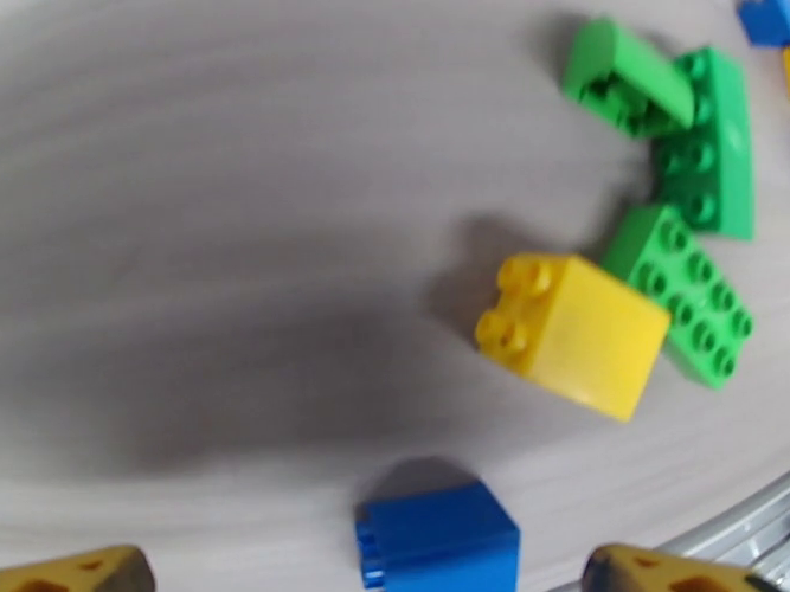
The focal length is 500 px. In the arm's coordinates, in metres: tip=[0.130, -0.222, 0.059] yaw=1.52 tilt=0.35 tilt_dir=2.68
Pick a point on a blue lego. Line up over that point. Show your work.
Blue lego: at (438, 551)
Where the gripper would land: (336, 475)
Error right in the image ≈ 0.024 m
Error up in the image ≈ -0.011 m
Image right, in the arm's axes = (cos(yaw), sin(yaw)) = (cos(1.52), sin(1.52)) = (0.051, 0.999)
Image up, in the arm's axes = (-sin(yaw), cos(yaw)) = (-0.999, 0.051)
Move = error right × image right + error up × image up = 0.024 × (0.051, 0.999) + (-0.011) × (-0.999, 0.051) = (0.012, 0.023) m
Goal = tip + move = (0.130, -0.222) + (0.012, 0.023) = (0.142, -0.199) m
Length of the move = √(0.012² + 0.023²) = 0.026 m
Already lined up (within 0.02 m)? 0.026 ≥ 0.02, so no
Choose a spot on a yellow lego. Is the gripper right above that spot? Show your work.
Yellow lego: at (570, 328)
Where the gripper would land: (336, 475)
Error right in the image ≈ 0.053 m
Error up in the image ≈ 0.049 m
Image right, in the arm's axes = (cos(yaw), sin(yaw)) = (cos(1.52), sin(1.52)) = (0.051, 0.999)
Image up, in the arm's axes = (-sin(yaw), cos(yaw)) = (-0.999, 0.051)
Move = error right × image right + error up × image up = 0.053 × (0.051, 0.999) + 0.049 × (-0.999, 0.051) = (-0.046, 0.055) m
Goal = tip + move = (0.130, -0.222) + (-0.046, 0.055) = (0.084, -0.167) m
Length of the move = √((-0.046)² + 0.055²) = 0.072 m
Lined up (within 0.02 m)? 0.072 ≥ 0.02, so no
